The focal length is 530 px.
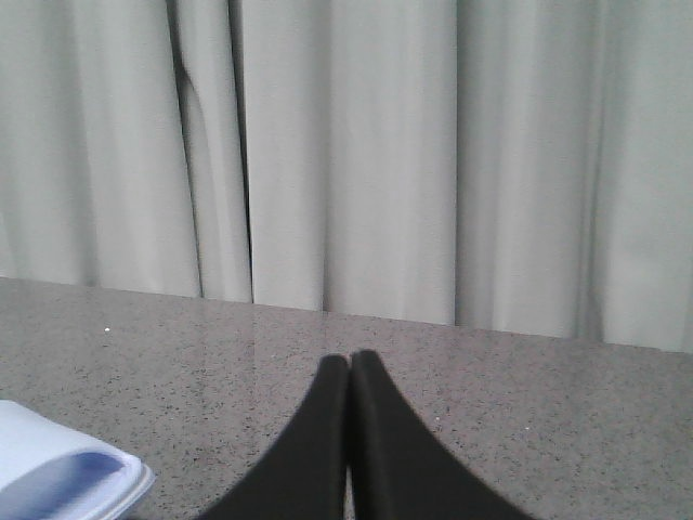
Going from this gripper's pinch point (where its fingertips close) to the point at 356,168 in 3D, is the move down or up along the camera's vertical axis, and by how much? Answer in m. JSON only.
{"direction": "up", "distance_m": 0.130}

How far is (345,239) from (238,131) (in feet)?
0.63

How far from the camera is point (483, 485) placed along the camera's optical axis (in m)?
0.07

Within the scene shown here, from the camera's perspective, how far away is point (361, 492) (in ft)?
0.29

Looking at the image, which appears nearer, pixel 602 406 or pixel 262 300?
pixel 602 406

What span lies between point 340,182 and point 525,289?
0.843 feet

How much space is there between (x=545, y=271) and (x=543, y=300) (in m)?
0.04

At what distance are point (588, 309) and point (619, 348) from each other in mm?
56

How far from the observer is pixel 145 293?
0.73m

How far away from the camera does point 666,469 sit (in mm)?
396

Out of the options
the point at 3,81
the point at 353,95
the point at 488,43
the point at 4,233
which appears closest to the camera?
the point at 488,43

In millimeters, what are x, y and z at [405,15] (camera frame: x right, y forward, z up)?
(60, 581, 254)

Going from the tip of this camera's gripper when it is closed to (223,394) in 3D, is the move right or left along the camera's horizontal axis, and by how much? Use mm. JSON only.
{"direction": "left", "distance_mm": 116}

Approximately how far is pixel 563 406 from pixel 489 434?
9.0 cm

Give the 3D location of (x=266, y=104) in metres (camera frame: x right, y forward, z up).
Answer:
(-0.100, 0.633, 0.172)

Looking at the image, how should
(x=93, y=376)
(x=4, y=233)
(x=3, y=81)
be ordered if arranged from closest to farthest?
1. (x=93, y=376)
2. (x=3, y=81)
3. (x=4, y=233)

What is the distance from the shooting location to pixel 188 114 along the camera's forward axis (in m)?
0.68

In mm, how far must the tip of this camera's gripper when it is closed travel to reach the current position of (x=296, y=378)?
412

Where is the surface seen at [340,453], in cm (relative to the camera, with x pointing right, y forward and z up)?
(-0.1, 7.7, -2.9)

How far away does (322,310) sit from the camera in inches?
27.24

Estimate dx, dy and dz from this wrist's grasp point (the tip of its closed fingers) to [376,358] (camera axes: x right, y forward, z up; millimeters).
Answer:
(5, -6, 9)

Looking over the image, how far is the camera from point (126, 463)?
28.0 cm

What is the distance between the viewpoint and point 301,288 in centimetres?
68.5

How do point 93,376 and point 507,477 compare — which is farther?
point 93,376

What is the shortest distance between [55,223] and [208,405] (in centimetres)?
43.4

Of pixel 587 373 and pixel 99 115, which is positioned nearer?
pixel 587 373

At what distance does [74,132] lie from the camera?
73.1 centimetres
